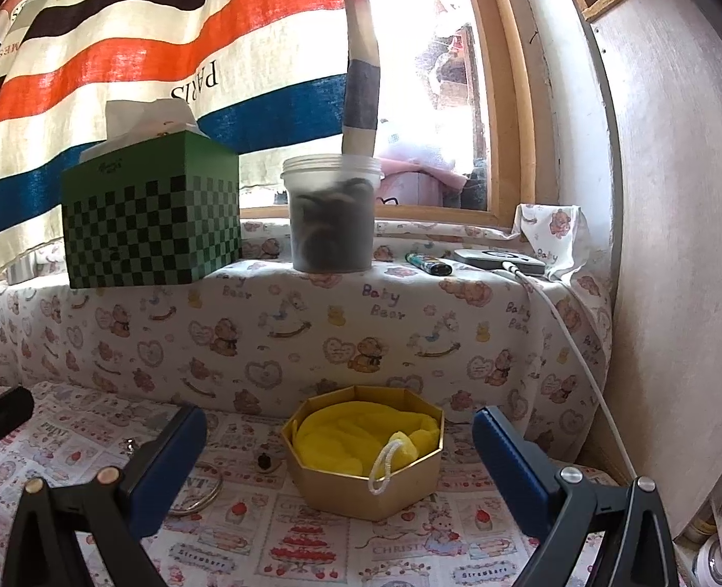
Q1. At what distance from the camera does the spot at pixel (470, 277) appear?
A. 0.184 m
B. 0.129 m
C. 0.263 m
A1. C. 0.263 m

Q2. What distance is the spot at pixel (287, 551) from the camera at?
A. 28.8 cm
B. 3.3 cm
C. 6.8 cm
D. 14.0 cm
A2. D. 14.0 cm

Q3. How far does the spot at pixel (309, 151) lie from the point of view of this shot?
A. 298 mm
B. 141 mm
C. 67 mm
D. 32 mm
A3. A. 298 mm

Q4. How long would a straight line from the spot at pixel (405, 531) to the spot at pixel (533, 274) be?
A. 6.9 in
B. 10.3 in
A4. B. 10.3 in

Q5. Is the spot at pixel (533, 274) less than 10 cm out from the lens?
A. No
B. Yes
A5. A. No

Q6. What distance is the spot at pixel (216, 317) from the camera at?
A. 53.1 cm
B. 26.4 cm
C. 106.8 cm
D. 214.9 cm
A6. B. 26.4 cm

